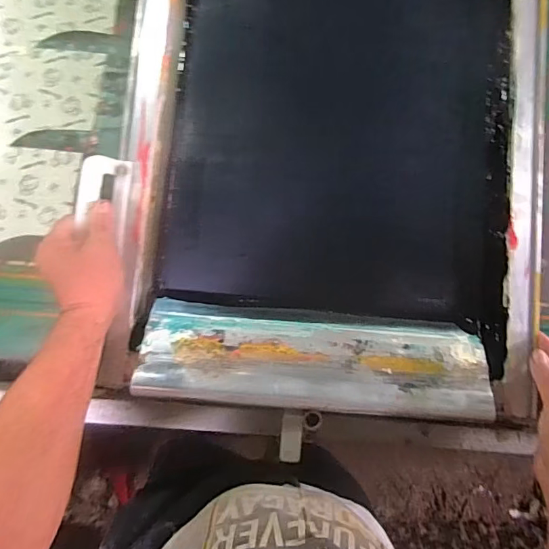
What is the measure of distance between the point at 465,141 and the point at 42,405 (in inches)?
22.12

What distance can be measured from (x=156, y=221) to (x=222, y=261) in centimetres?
10.3

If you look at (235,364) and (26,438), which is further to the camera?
(235,364)

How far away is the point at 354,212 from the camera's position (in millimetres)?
554

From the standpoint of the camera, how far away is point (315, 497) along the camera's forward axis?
49.0 centimetres

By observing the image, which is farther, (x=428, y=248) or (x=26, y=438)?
(x=428, y=248)

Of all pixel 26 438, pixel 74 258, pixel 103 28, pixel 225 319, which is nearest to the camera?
pixel 26 438

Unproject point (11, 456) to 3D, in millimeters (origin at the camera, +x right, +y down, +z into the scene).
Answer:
(-220, 146, 411)

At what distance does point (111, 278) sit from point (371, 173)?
13.45 inches

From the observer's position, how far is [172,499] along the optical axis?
1.832 feet

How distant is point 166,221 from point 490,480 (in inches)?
56.27

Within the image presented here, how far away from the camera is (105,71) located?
605mm

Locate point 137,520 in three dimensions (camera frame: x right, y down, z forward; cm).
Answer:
(-15.1, 26.8, 55.0)

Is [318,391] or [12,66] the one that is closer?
[318,391]

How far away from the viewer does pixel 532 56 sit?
498mm

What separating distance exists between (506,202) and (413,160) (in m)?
0.129

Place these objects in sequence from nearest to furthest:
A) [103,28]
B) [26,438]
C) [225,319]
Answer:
[26,438]
[225,319]
[103,28]

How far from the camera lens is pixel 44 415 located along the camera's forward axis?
436 mm

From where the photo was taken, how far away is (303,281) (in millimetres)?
565

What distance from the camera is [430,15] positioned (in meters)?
0.527

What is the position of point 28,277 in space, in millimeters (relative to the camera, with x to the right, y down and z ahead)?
(-326, -6, 609)

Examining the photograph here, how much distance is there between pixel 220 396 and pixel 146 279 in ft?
0.564

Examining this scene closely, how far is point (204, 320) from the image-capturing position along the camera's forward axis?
548mm
